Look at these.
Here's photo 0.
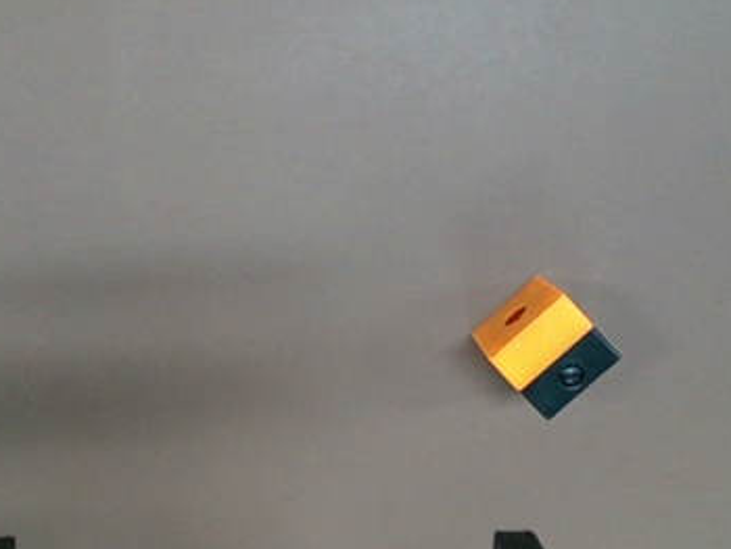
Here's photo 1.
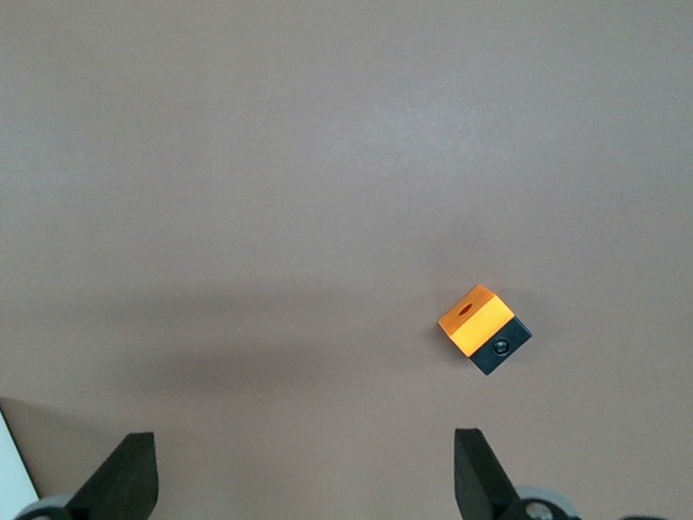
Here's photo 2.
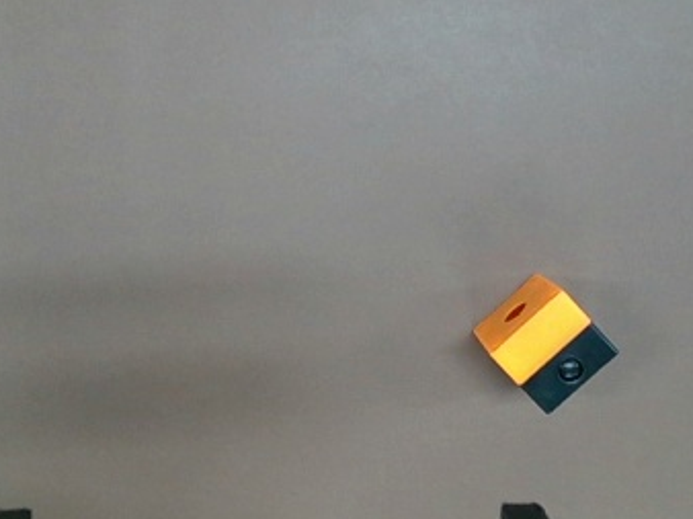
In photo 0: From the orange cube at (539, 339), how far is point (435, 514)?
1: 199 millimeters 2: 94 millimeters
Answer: 1
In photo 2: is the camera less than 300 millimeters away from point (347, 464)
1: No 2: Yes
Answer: 1
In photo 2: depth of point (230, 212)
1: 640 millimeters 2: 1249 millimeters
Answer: 1
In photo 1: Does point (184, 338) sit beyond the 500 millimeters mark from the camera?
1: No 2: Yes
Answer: 2
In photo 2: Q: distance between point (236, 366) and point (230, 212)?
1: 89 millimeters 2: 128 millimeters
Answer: 2
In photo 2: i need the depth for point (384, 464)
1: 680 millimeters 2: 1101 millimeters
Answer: 1
